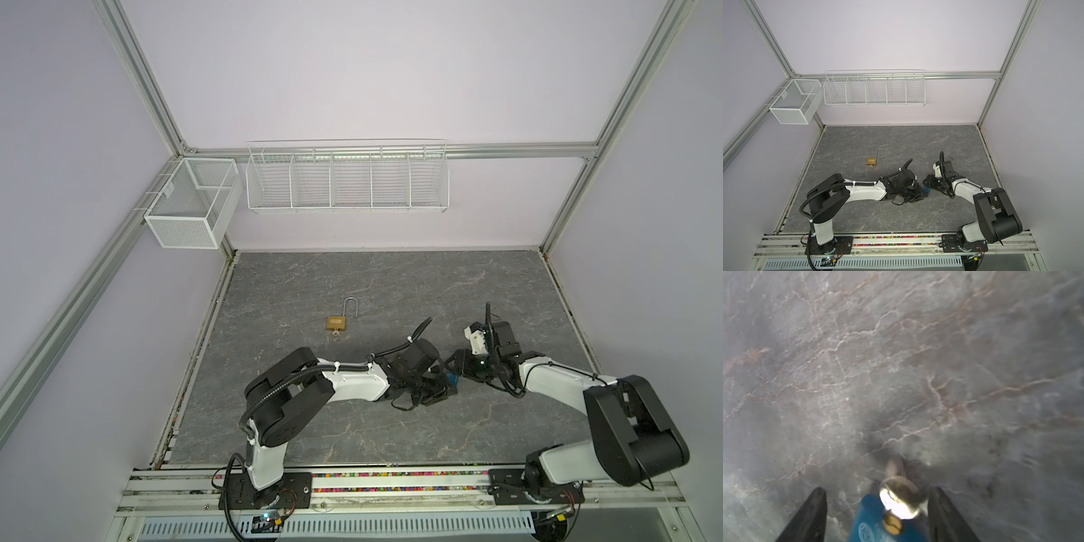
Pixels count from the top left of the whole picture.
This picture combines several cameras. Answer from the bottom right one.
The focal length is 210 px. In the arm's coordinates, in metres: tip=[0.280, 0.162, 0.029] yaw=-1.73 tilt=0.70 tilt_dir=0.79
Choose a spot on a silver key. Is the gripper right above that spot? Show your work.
Silver key: pixel (899, 502)
Going straight down, the gripper lands at: (889, 485)
Gap right in the image ≈ 0.006 m
Gap up in the image ≈ -0.005 m
Image right, in the arm's axes = (cos(yaw), sin(yaw)) = (cos(-1.73), sin(-1.73)) = (-0.159, -0.987)
Image up, in the arm's axes = (-sin(yaw), cos(yaw)) = (0.987, -0.159)
Move = gap right · image right + gap up · image up = 0.006 · (-0.159, -0.987) + (-0.005) · (0.987, -0.159) = (-0.006, -0.005) m
Target = tip + move = (0.280, 0.162) + (-0.006, -0.005) = (0.274, 0.157) m
Distance to move = √((-0.006)² + (-0.005)²) = 0.008 m
Lined up (within 0.02 m)? 0.008 < 0.02, so yes
